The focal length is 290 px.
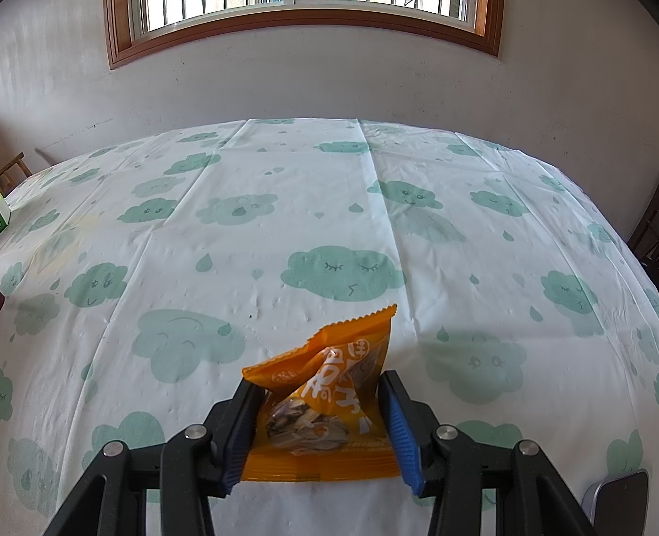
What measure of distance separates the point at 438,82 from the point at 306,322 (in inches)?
43.28

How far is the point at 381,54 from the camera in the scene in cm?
81.3

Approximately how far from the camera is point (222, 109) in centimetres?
95.5

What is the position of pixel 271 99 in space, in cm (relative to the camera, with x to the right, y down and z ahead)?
(-20.6, -63.8, 94.1)

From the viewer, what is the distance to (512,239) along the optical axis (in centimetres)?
21.2

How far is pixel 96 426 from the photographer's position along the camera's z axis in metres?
0.09

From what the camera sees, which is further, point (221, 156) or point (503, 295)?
point (221, 156)

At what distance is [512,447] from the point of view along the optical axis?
0.10m

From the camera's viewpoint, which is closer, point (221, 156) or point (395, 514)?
point (395, 514)

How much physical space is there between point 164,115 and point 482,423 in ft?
4.39

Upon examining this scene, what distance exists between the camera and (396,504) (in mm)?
83

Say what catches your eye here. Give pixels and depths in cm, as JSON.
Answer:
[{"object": "cloud-print table", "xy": [325, 210], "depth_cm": 22.0}, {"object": "orange snack bag", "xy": [329, 399], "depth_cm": 8.8}]

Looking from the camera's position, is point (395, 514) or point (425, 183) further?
point (425, 183)

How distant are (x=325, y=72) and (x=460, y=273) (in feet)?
3.27

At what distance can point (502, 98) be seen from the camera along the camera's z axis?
84.9 cm

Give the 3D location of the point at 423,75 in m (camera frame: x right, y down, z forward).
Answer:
(0.343, -0.713, 0.847)

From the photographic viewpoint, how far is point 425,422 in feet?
0.25

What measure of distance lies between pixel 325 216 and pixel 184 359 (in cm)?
14.0
